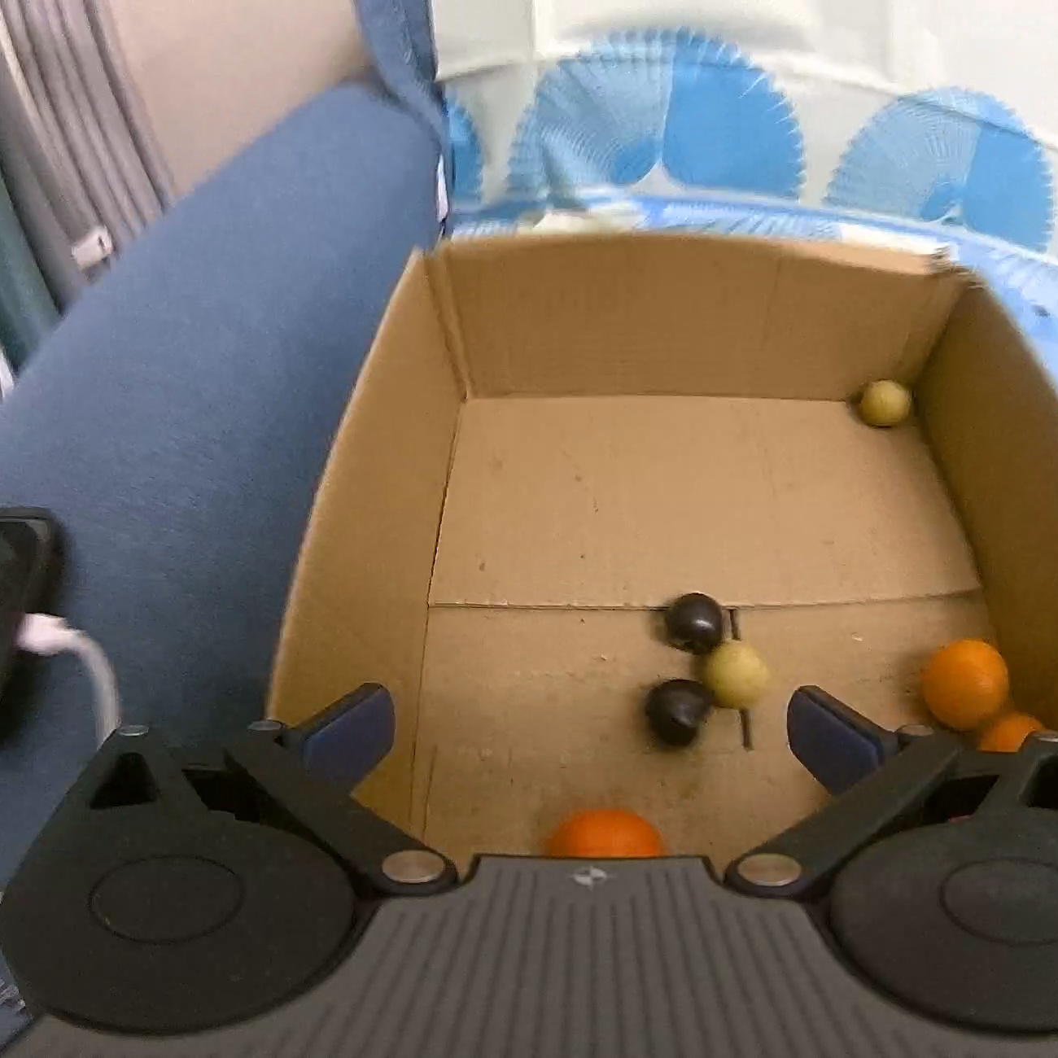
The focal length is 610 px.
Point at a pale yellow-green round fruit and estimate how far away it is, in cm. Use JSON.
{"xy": [736, 672], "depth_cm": 22.9}
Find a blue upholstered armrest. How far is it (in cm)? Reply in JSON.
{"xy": [189, 391], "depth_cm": 19.5}
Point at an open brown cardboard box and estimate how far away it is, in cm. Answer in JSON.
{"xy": [693, 505], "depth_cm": 29.1}
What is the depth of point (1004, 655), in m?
0.236
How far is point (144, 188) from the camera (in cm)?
53.9
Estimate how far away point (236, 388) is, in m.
0.212
